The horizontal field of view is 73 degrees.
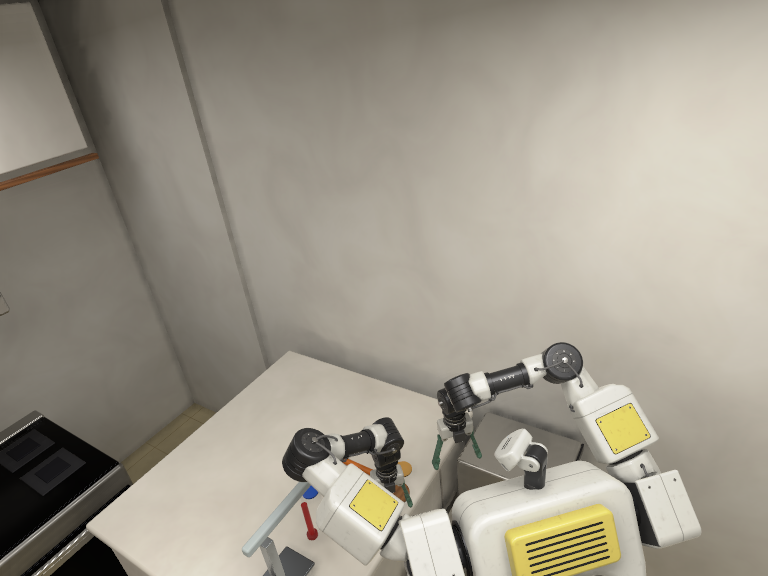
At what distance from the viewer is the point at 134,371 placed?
330.5cm

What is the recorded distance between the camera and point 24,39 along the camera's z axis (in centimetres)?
212.8

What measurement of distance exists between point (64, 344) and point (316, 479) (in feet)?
7.525

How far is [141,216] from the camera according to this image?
292.6 centimetres

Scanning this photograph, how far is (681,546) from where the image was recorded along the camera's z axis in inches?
80.17

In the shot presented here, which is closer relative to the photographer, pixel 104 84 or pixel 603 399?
pixel 603 399

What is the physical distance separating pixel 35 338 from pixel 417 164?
7.498 feet

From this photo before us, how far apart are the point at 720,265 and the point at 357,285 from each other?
135.4 cm

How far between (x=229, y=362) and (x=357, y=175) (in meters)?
1.717

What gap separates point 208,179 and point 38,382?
1507mm

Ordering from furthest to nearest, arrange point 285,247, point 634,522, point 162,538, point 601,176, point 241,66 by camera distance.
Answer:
point 285,247, point 241,66, point 162,538, point 601,176, point 634,522

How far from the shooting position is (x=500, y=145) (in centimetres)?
164.1

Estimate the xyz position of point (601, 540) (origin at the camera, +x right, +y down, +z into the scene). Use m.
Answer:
(0.480, 0.557, 1.149)

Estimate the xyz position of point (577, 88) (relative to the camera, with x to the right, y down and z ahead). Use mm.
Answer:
(536, -553, 1443)

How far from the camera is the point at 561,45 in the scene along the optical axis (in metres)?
1.413

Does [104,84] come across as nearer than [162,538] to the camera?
No

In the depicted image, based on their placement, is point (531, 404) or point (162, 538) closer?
point (162, 538)

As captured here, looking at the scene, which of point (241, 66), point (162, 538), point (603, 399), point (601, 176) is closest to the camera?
point (603, 399)

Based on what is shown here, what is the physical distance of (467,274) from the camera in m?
1.952

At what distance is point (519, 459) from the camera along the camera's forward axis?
46.94 inches

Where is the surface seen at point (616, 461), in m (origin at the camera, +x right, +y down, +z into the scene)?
(0.581, 0.433, 1.300)

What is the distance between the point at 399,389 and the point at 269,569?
95.2 centimetres

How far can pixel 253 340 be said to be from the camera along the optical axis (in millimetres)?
2929
